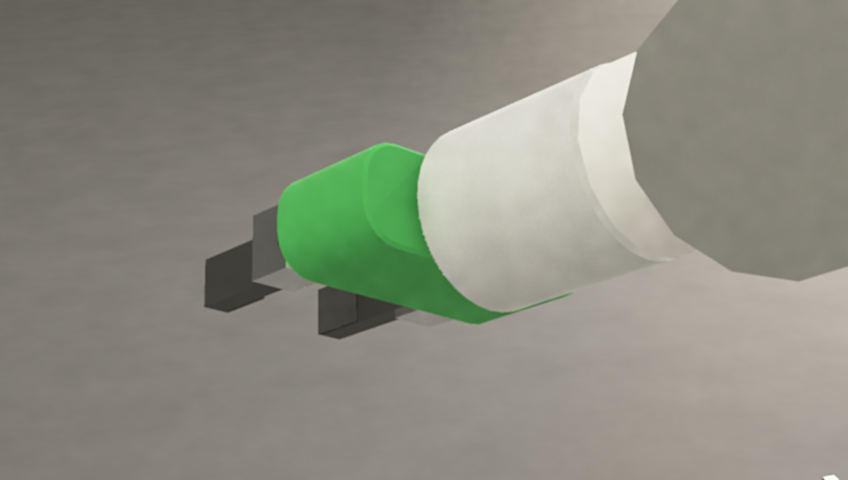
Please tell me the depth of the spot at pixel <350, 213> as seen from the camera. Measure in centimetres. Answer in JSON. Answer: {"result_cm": 57.7}
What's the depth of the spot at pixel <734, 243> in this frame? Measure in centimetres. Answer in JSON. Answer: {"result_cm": 48.6}
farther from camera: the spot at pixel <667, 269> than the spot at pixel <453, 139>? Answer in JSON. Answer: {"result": true}
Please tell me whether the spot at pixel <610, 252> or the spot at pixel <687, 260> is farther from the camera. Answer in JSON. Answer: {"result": "spot at pixel <687, 260>"}
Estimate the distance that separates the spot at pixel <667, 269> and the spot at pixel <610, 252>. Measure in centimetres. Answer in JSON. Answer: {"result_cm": 90.2}
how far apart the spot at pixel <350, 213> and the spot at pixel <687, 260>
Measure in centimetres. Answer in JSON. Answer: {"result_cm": 91.7}
